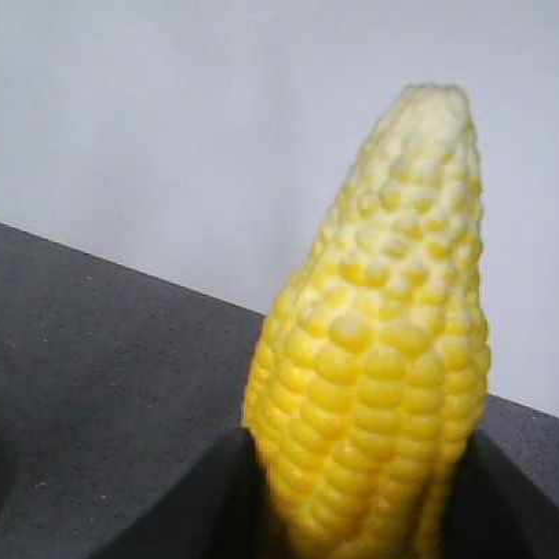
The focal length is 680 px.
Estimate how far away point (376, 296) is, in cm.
9.7
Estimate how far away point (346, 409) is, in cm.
9.8
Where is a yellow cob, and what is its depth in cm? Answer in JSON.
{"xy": [366, 386], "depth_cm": 9.6}
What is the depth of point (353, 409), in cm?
9.7
